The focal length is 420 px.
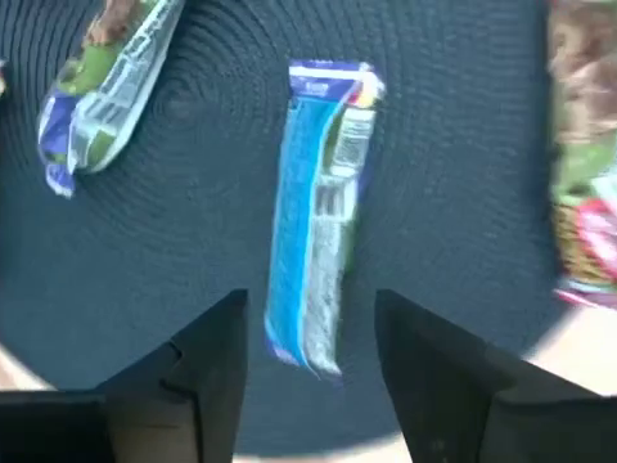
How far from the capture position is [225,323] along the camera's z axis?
0.081 metres

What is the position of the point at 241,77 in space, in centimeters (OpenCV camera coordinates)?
(-3.0, -6.6, 17.9)

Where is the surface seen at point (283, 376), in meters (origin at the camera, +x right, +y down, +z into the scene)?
(-0.013, 0.073, 0.209)

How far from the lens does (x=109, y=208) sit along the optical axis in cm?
20.2

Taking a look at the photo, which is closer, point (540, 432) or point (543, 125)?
point (540, 432)

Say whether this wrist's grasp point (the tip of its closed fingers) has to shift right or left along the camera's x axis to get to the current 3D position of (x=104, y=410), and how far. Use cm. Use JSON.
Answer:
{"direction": "left", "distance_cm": 1.8}

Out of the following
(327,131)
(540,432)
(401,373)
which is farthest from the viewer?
(327,131)

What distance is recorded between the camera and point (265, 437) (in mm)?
219

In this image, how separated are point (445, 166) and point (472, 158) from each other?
10 mm

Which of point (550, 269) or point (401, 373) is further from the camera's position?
point (550, 269)

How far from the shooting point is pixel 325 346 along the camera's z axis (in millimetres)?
181

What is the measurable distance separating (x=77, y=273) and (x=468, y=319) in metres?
0.197

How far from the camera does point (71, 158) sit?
175mm

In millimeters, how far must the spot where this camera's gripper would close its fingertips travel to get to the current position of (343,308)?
89

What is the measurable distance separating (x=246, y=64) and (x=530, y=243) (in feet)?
0.456

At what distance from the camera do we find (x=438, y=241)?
182 millimetres

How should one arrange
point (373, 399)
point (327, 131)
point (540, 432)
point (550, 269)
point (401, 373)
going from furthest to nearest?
1. point (373, 399)
2. point (550, 269)
3. point (327, 131)
4. point (401, 373)
5. point (540, 432)

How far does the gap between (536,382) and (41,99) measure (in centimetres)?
22.8

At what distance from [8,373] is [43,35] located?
199mm

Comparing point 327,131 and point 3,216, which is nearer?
point 327,131

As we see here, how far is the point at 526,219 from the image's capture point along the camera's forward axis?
174mm

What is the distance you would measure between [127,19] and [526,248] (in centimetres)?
18.4

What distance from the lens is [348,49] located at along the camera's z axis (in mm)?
170

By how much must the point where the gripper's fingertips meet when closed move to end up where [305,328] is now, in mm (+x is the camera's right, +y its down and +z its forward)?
(-3, 22, 67)

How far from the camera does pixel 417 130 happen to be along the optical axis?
0.569 ft

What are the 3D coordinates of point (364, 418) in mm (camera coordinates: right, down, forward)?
(27, 92, 207)

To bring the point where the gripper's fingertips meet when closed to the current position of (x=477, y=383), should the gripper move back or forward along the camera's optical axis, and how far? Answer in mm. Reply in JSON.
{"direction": "back", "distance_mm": 46}
